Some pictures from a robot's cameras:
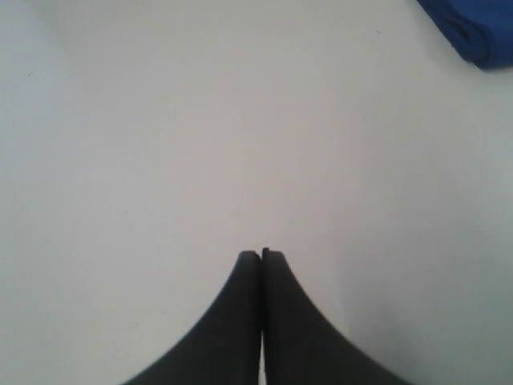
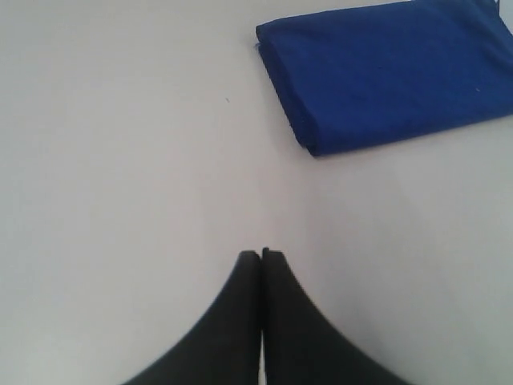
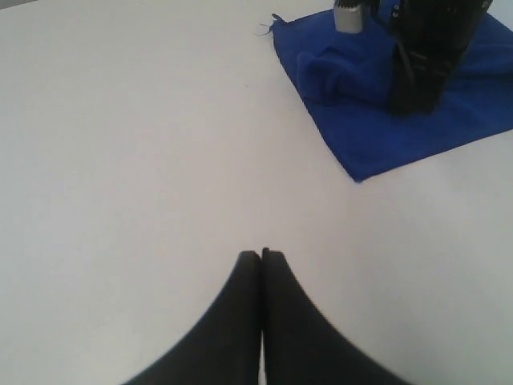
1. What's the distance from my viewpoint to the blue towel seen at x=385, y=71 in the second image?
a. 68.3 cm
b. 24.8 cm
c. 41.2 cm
c
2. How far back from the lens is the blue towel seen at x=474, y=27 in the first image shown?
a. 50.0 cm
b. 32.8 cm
b
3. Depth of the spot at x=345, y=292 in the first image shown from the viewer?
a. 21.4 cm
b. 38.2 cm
a
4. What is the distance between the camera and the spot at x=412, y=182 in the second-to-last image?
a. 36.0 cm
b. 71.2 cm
a
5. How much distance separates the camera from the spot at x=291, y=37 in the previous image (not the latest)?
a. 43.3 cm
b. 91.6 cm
a
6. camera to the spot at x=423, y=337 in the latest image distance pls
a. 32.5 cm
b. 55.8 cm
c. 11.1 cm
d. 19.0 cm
a
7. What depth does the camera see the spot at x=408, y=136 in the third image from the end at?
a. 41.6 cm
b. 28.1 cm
b
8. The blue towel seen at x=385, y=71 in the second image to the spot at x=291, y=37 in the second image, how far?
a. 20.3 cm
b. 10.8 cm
b
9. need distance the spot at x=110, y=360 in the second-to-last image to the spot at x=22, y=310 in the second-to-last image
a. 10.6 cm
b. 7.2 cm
b
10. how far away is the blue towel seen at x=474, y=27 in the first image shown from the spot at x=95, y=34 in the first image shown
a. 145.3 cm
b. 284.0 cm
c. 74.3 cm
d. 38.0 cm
d
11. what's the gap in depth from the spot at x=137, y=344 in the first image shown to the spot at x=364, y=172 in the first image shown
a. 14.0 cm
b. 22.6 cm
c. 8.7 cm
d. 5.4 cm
d
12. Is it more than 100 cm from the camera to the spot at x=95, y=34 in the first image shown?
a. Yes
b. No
b
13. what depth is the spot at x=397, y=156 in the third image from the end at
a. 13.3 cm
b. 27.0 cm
b
